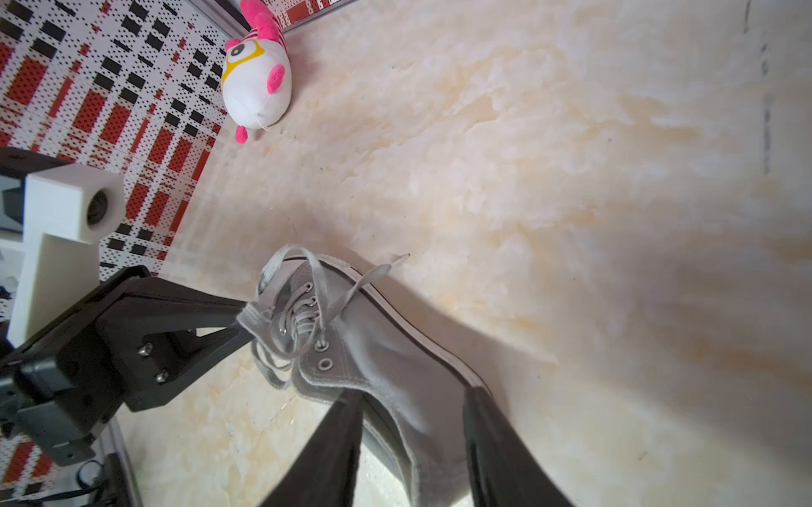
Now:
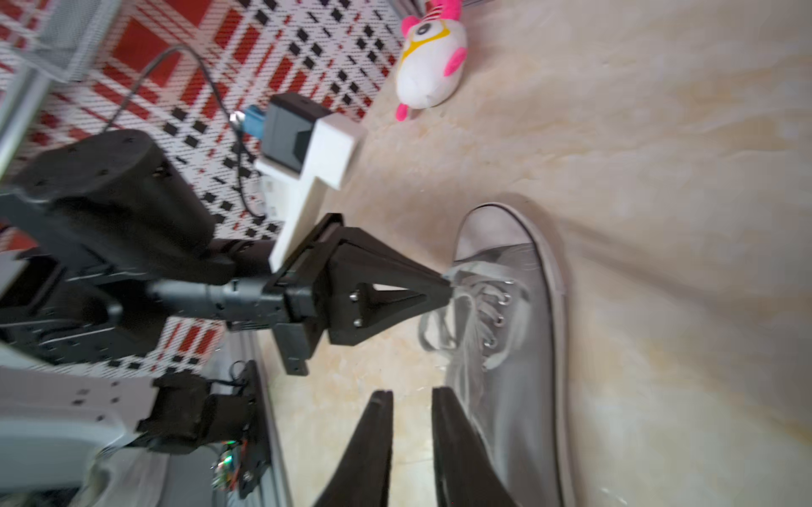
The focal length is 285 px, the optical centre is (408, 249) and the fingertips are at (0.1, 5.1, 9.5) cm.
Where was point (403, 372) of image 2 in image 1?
[267, 396]
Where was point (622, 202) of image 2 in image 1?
[414, 180]
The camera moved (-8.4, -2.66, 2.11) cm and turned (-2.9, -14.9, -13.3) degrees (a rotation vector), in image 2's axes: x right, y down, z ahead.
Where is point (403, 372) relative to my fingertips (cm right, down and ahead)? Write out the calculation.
In image 1: (267, 396)
Lens distortion: small
With the camera's turn undone = (267, 396) rotated by (2.9, 14.9, 13.3) degrees = (328, 341)
Shift in x = 328 - 403 = -75 px
Pixels from centre = 328 - 408 = -80 px
Depth = (focal length * move right - pixels from centre * move ahead) / shift = (285 * (-8.4) - (-80) * 2.11) / (-75) = (-2394 - (-168.8)) / (-75) = -2225.2 / (-75) = 29.7 cm
Right of the camera: about -0.5 cm
Down from the camera: about 12.0 cm
Offset = (right, down, depth) - fingertips = (-0.5, 12.0, 29.7) - (0.1, 5.1, 9.5) = (-0.6, 6.9, 20.2) cm
Between the fingers? no
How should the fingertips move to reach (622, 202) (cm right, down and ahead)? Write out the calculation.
In image 1: (414, 180)
Lens distortion: small
With the camera's turn undone = (414, 180) rotated by (2.9, 14.9, 13.3) degrees = (509, 173)
Shift in x = 509 - 622 = -113 px
Pixels from centre = 509 - 408 = 101 px
Depth = (focal length * move right - pixels from centre * move ahead) / shift = (285 * (-8.4) - 101 * 2.11) / (-113) = (-2394 - 213.11) / (-113) = -2607.11 / (-113) = 23.1 cm
Right of the camera: about 17.5 cm
Down from the camera: about -3.5 cm
Offset = (right, down, depth) - fingertips = (17.5, -3.5, 23.1) - (0.1, 5.1, 9.5) = (17.4, -8.6, 13.6) cm
Between the fingers? no
